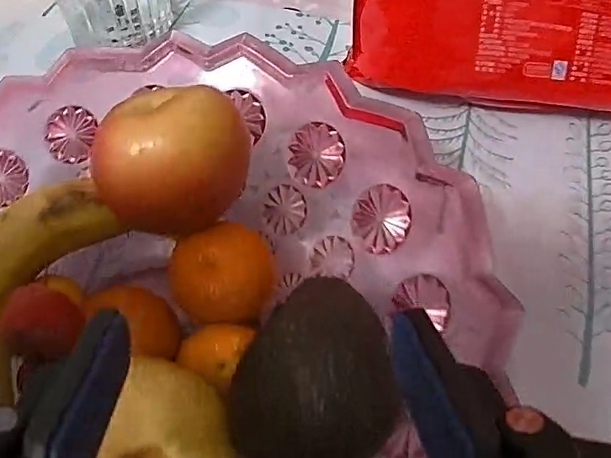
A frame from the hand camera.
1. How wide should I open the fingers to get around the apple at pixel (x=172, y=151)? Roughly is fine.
~66 mm
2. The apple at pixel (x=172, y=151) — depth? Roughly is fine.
~189 mm
